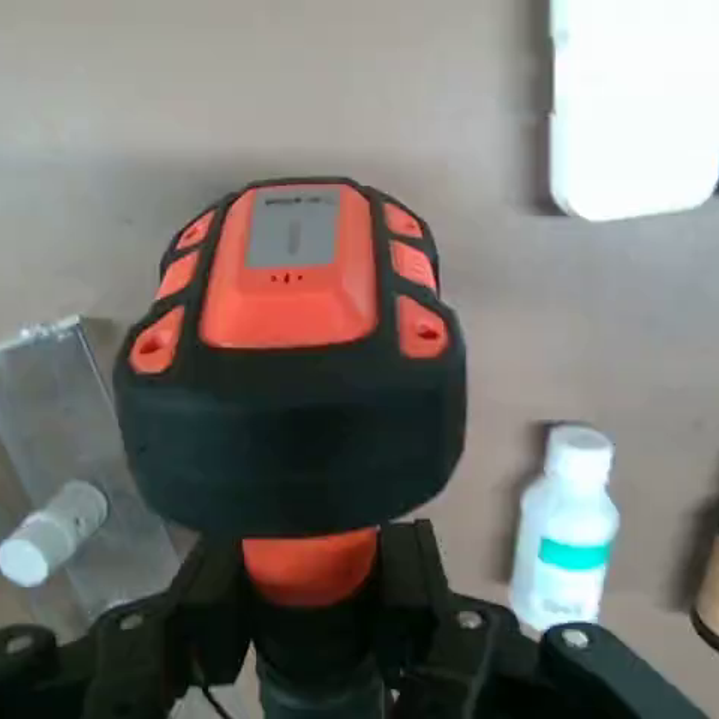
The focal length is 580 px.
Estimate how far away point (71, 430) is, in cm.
32.7
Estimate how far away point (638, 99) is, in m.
0.225
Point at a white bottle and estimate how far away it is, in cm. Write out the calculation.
Pixel: (569, 516)
Edge pixels: (520, 523), (615, 535)
Size in pixels = sqrt((615 - 520)^2 + (535 - 523)^2) = 96 px
True size: about 4.4 cm
Distance from the camera = focal length * true size / size in pixels = 580 * 4.4 / 96 = 26.6 cm
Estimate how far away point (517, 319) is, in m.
0.283
